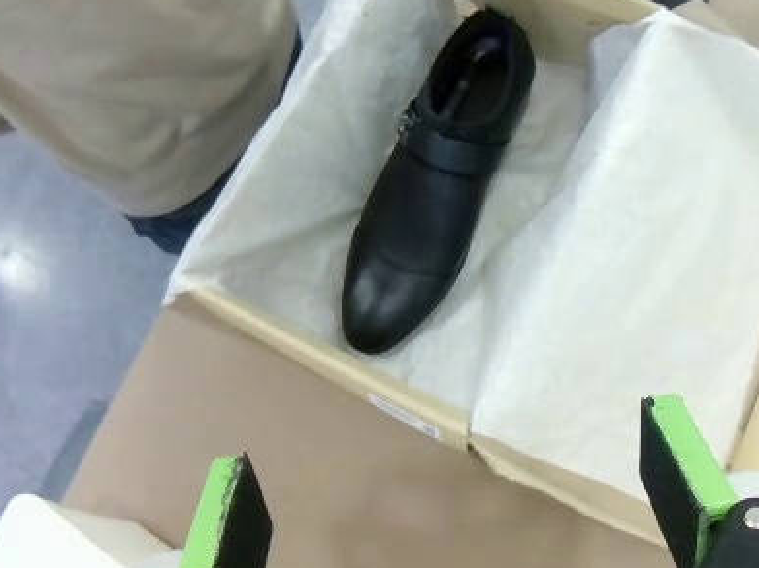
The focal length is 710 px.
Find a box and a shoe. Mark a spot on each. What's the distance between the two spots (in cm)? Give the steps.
Box: at (561, 10), depth ≈ 53.4 cm
Shoe: at (420, 216), depth ≈ 49.1 cm
Gap across the image ≈ 20.0 cm
Depth gap = 53.4 - 49.1 = 4.3 cm
Straight-line distance = √(gap across the image² + depth gap²) = √(20.0² + 4.3²) = 20.5 cm
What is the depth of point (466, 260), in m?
0.54
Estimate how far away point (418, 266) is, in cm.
49.2
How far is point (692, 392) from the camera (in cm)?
44.2
